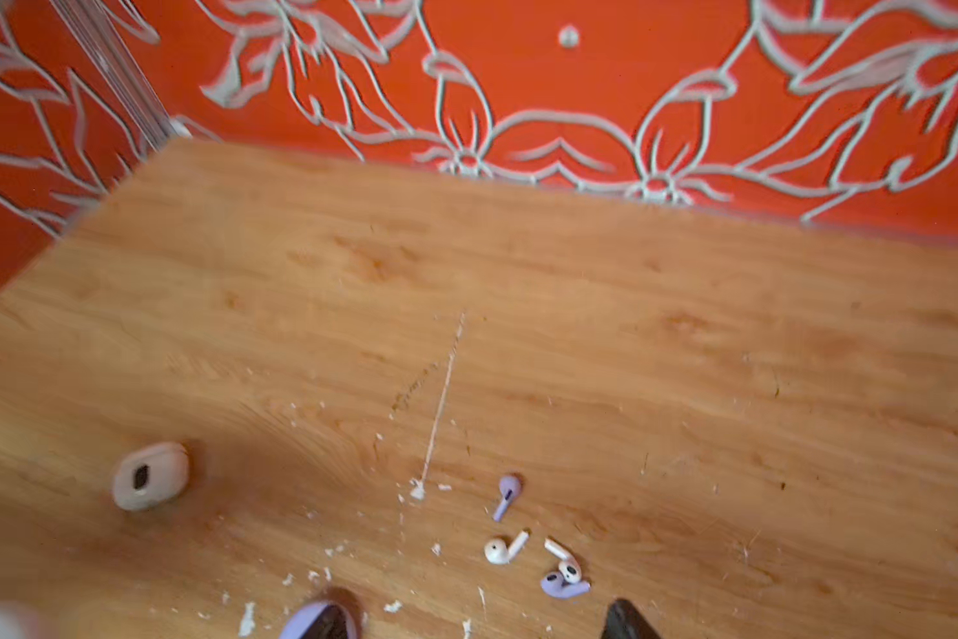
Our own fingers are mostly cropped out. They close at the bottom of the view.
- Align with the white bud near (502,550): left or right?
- right
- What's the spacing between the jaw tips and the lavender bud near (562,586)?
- 21.9 cm
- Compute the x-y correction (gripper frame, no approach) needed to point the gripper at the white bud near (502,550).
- right by 2.0 cm; down by 14.9 cm
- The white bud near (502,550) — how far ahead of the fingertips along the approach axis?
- 15.6 cm
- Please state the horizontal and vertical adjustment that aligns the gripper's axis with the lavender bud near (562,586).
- right by 5.9 cm; down by 16.1 cm
